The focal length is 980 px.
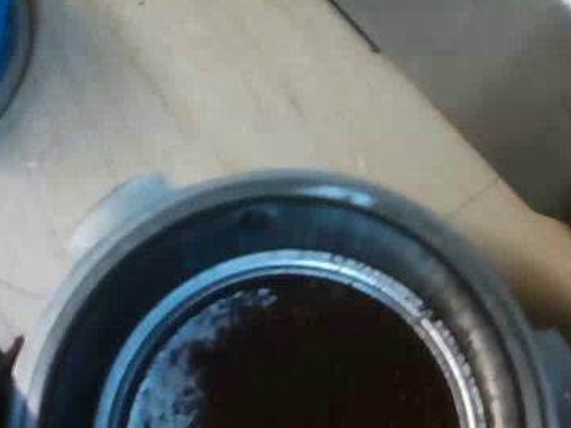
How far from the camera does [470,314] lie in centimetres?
11.7

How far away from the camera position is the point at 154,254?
0.12 m

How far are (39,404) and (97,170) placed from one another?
2.40 inches

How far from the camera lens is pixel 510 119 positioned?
0.421 feet

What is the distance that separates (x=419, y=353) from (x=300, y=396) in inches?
0.63

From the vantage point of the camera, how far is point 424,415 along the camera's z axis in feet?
0.40

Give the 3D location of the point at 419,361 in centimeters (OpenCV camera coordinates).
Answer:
(1.7, 1.8, 12.4)

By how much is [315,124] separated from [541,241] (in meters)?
0.04

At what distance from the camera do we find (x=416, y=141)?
0.506 ft

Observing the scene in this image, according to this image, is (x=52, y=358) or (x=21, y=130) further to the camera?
(x=21, y=130)

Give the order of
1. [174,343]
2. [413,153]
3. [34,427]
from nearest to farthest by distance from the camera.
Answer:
[34,427] → [174,343] → [413,153]

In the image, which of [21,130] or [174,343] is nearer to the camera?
[174,343]

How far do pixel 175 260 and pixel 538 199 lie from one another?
0.05 metres

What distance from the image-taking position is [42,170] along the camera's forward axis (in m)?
0.16

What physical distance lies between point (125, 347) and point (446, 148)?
60 millimetres

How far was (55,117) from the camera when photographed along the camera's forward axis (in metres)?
0.16

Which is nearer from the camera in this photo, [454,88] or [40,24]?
[454,88]

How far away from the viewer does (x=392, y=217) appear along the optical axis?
11.6 cm

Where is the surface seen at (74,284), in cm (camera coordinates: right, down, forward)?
(-2.4, 0.8, 11.0)

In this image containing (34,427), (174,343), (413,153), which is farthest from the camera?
(413,153)

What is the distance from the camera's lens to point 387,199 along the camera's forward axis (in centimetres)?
11.6

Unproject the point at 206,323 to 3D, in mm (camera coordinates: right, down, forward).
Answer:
(-10, 14, 128)
